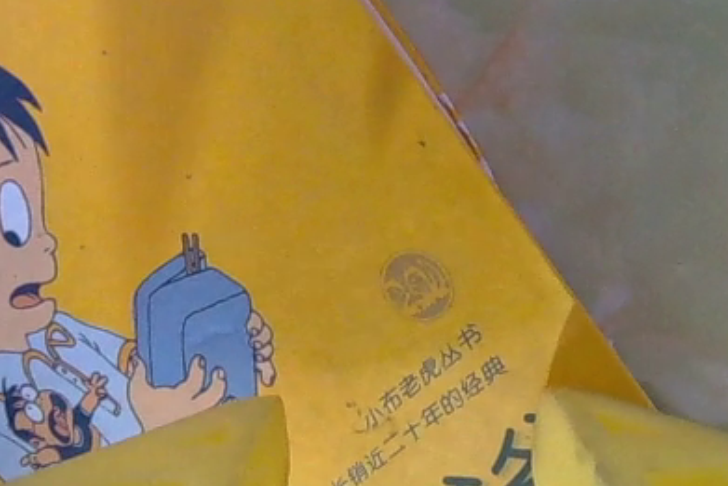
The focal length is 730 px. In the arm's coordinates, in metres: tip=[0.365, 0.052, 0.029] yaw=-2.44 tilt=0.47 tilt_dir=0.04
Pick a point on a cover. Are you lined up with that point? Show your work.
Cover: at (172, 28)
Spot straight below the gripper: (440, 386)
Offset right in the picture ≈ -0.042 m
Offset up in the picture ≈ 0.051 m
Picture right, in the arm's axes = (cos(yaw), sin(yaw)) = (cos(-2.44), sin(-2.44)) = (-0.764, -0.645)
Picture up, in the arm's axes = (-sin(yaw), cos(yaw)) = (0.645, -0.764)
Move = offset right × picture right + offset up × picture up = -0.042 × (-0.764, -0.645) + 0.051 × (0.645, -0.764) = (0.065, -0.012) m
Goal = tip + move = (0.365, 0.052) + (0.065, -0.012) = (0.430, 0.040) m
Distance to move = √(0.065² + (-0.012)²) = 0.066 m
Lined up (within 0.02 m)? 0.066 ≥ 0.02, so no
